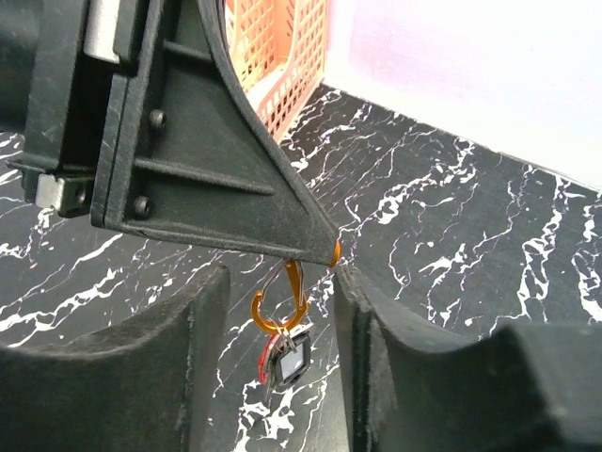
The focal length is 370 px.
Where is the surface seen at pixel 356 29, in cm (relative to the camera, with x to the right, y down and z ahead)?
(8.1, -29.4, 54.1)

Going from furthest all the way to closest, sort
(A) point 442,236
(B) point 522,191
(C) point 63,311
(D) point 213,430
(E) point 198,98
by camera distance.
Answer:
(B) point 522,191, (A) point 442,236, (C) point 63,311, (D) point 213,430, (E) point 198,98

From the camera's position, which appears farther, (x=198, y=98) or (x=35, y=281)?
(x=35, y=281)

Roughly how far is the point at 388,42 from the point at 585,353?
1.866 feet

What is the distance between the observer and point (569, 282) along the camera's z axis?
0.360 m

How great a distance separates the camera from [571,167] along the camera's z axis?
0.460m

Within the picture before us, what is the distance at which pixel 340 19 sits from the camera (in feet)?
1.786

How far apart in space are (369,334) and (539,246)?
0.383 metres

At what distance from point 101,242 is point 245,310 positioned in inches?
7.20

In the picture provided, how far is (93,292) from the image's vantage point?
35.7 centimetres

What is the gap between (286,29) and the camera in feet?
1.918

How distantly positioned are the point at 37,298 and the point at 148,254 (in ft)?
0.355

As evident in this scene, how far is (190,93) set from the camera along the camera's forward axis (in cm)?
12.7

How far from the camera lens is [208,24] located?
0.114 m

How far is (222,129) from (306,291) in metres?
0.248

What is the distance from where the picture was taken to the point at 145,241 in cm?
39.6

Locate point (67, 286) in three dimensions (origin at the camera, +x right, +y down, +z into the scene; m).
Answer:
(-0.231, 0.056, 0.361)

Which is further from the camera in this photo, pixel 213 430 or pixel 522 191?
pixel 522 191

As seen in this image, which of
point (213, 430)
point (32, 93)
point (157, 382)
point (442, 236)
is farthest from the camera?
point (442, 236)

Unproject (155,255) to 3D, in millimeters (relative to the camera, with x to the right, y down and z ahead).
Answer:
(-152, 27, 384)

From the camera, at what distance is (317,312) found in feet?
1.127

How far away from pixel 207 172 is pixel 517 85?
18.52 inches
